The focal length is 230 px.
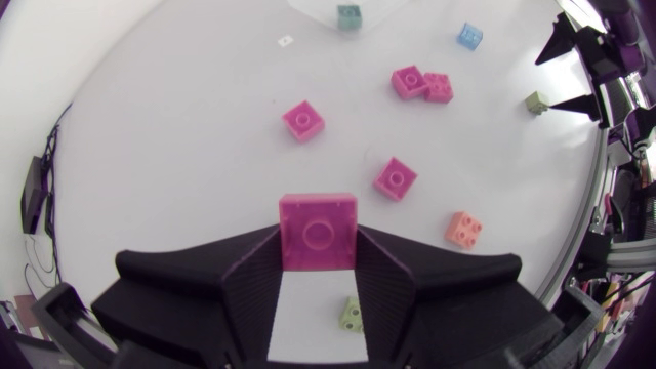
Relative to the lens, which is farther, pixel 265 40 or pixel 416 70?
pixel 265 40

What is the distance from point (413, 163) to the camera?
23.3cm

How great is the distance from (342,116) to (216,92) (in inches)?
6.47

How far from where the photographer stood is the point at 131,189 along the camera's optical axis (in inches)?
9.84

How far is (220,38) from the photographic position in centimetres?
29.4

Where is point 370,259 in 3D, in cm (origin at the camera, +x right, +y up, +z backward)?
(1.8, -3.2, -7.5)

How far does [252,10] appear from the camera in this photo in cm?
30.4

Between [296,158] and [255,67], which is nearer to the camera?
[296,158]

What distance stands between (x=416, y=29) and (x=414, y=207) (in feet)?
0.83

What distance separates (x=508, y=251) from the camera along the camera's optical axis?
0.20m

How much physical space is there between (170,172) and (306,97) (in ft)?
0.63

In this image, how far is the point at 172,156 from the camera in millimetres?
254

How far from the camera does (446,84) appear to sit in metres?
0.23

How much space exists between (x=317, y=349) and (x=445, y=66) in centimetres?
38.0

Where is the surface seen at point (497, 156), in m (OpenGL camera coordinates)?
(0.223, 0.014, -0.227)

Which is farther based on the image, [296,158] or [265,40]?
[265,40]

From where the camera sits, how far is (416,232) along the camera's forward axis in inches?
8.53
